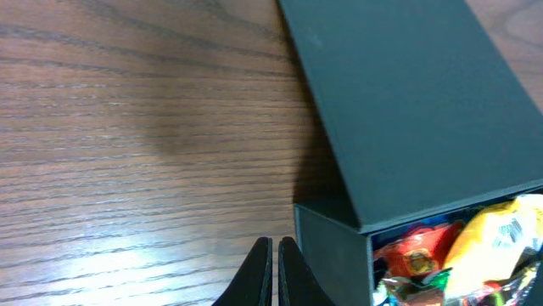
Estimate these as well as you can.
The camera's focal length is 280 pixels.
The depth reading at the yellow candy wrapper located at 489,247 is 18.1 centimeters.
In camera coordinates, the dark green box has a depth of 17.9 centimeters.
